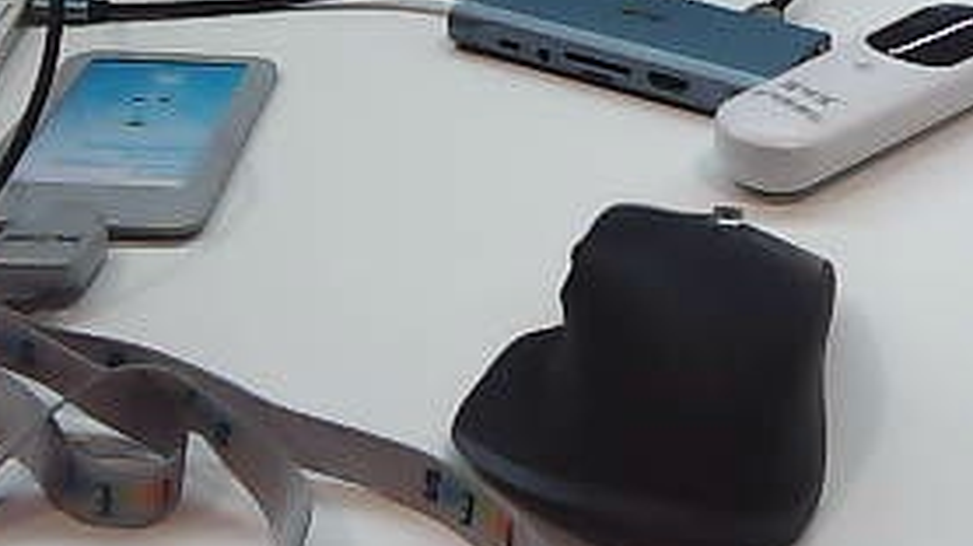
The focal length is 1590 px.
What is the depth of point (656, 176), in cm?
47.7
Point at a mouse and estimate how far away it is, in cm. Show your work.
Location: (659, 383)
Edge pixels: (562, 318), (823, 474)
Apparent size = √((823 - 562)² + (474 - 318)²) = 304 px
Real size ≈ 6.6 cm
Depth = focal length × real size / apparent size = 1590 × 6.6 / 304 = 34.5 cm
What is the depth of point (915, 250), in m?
0.447
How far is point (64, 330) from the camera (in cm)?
36.2
